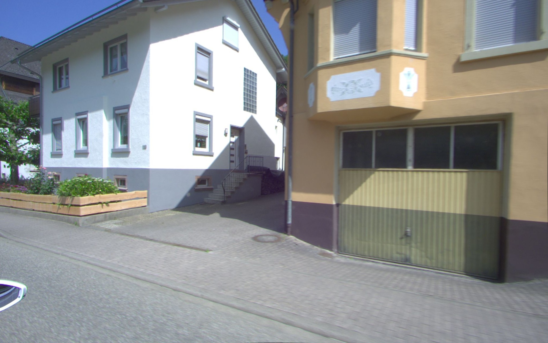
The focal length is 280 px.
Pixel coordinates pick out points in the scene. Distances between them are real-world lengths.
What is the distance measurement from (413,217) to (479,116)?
220 cm

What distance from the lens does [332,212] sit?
6556 mm

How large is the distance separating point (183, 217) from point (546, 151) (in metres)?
9.26

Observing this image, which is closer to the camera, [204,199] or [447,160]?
[447,160]

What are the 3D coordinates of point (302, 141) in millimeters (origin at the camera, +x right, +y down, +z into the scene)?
(711, -847, 6928)

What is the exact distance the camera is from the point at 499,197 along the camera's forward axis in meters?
5.15

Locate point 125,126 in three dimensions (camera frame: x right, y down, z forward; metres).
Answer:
(-6.24, -2.03, 11.72)

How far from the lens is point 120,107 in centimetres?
1152

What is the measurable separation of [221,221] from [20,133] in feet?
62.8

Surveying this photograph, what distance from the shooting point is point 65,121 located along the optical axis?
13.9 metres

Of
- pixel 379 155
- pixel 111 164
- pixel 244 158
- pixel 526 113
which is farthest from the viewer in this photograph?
pixel 244 158

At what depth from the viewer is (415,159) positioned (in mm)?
5895

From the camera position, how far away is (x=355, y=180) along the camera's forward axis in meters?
6.53

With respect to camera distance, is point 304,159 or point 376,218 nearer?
point 376,218

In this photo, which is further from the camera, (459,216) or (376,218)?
(376,218)

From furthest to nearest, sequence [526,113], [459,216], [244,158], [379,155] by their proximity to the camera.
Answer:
[244,158]
[379,155]
[459,216]
[526,113]

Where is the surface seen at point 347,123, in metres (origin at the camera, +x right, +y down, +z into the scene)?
(1.65, -1.16, 6.33)

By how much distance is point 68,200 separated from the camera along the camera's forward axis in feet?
29.2

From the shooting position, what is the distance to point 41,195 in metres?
9.96

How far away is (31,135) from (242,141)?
16169mm

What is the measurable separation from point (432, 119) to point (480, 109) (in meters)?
0.76

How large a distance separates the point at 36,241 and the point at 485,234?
9.80m

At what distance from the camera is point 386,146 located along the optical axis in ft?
20.2
